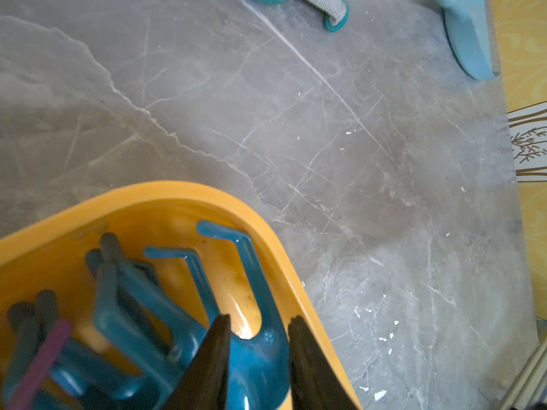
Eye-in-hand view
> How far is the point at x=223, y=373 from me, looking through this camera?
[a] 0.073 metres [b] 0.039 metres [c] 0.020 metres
[a]
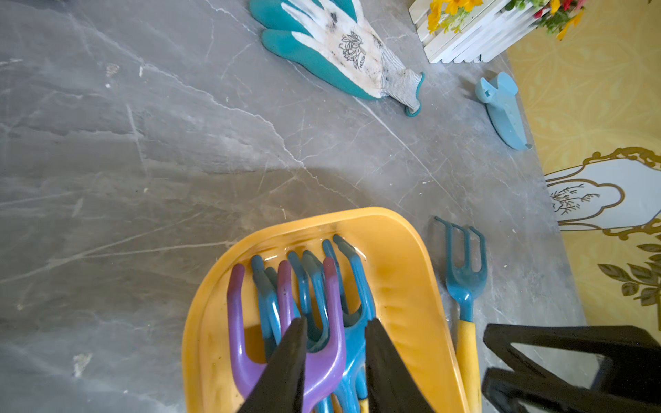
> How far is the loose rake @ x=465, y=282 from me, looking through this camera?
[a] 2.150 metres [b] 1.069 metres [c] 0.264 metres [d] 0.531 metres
[c]
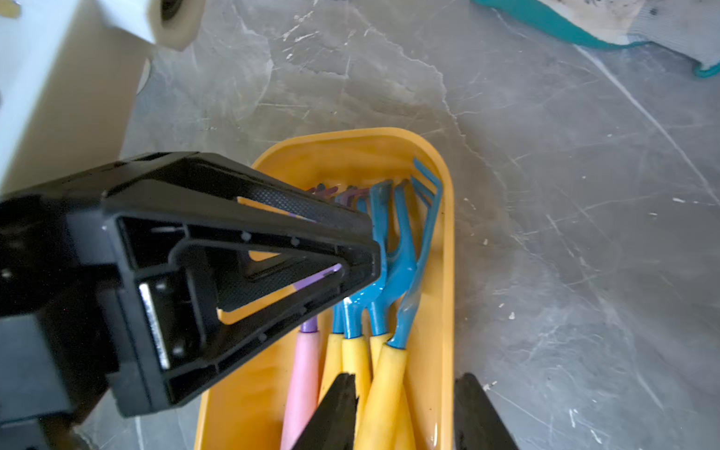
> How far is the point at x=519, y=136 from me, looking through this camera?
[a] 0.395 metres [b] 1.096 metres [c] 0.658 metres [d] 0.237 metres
[d]
